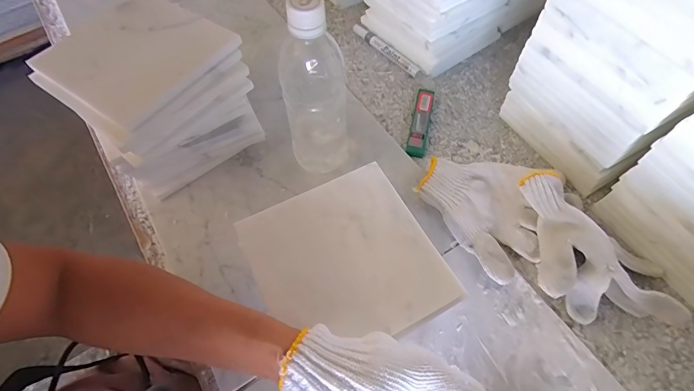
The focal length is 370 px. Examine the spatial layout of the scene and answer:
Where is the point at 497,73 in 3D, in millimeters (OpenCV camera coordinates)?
(226, -184, 551)

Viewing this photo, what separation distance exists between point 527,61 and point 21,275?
51.1 cm

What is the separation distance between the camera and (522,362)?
1.116 ft

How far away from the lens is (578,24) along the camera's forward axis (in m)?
0.353

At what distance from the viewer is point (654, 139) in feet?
1.134

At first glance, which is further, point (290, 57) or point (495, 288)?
point (495, 288)

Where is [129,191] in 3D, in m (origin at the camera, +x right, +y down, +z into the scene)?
(-0.274, -0.005, 0.461)

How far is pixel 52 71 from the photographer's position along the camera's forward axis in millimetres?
362

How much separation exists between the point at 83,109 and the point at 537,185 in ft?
1.526

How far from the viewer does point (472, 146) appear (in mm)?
485

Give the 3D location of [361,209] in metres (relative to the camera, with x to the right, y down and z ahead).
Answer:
(0.014, 0.013, 0.347)

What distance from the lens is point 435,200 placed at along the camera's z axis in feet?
1.357

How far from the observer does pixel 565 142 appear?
1.418ft

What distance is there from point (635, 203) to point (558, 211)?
0.087m

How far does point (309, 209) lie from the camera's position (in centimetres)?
34.5

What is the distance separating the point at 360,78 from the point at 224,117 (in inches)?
8.90

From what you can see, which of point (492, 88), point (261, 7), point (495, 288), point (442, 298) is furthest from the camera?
point (261, 7)

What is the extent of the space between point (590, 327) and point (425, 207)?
7.93 inches

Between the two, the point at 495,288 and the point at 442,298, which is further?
the point at 495,288

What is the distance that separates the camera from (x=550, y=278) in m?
0.354

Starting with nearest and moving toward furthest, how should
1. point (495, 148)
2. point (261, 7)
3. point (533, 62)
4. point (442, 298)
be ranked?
point (442, 298)
point (533, 62)
point (495, 148)
point (261, 7)

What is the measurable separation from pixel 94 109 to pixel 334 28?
409 mm

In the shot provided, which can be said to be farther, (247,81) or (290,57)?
(247,81)
